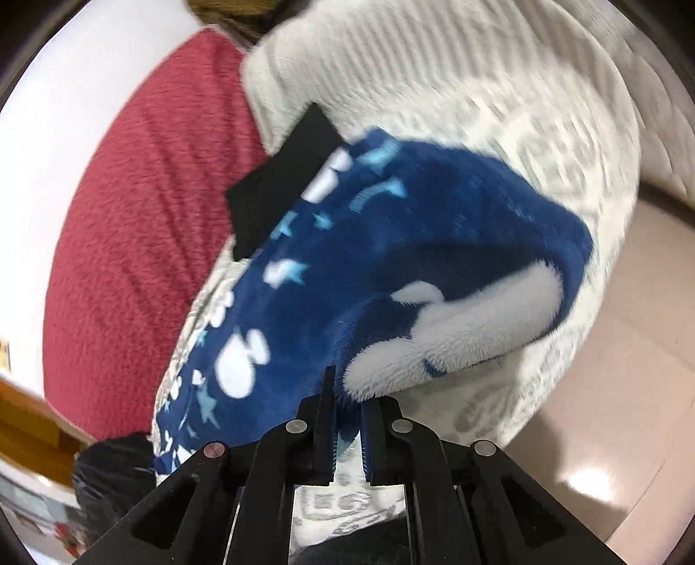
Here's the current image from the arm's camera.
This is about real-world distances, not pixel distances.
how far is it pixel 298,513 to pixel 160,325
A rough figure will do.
59cm

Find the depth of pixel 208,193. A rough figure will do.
50cm

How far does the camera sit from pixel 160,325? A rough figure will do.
55cm

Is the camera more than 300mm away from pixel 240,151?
Yes

